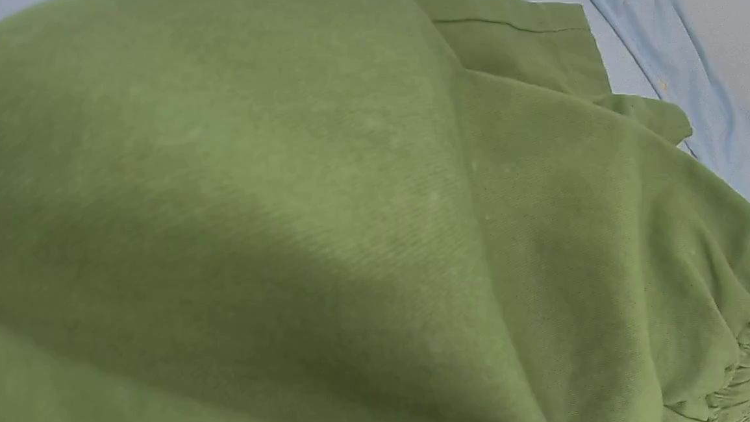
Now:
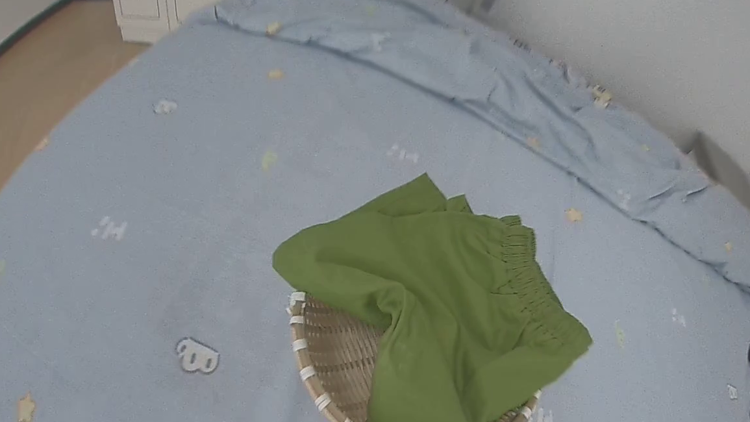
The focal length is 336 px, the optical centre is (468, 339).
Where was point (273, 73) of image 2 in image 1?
out of view
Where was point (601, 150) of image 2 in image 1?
[735, 144]
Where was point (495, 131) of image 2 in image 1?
[621, 46]
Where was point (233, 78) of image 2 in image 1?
out of view
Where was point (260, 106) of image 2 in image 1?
out of view
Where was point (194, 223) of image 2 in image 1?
out of view
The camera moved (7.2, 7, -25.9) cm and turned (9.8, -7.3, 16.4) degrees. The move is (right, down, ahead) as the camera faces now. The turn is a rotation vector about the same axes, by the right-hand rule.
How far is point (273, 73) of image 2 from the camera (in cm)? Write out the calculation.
In image 1: out of view, so can't triangulate
Depth by eye ≈ 45.5 cm
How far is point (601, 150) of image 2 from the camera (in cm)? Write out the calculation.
In image 1: (735, 144)
Lens distortion: too large to triangulate
Depth by eye ≈ 64.5 cm
